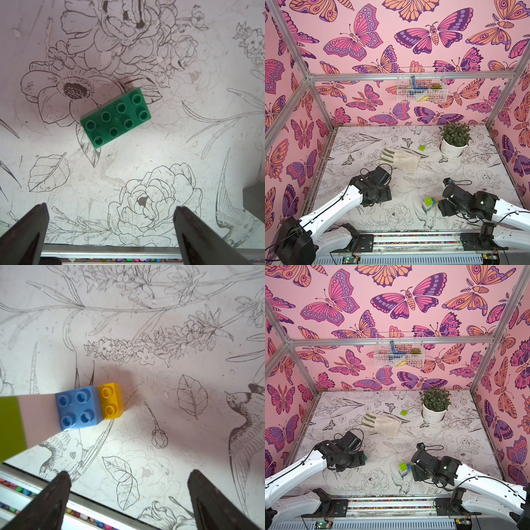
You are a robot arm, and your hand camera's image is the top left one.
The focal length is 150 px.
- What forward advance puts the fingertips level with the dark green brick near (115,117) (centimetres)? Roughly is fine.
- about 7 cm
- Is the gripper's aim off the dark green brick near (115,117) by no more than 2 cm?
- nope
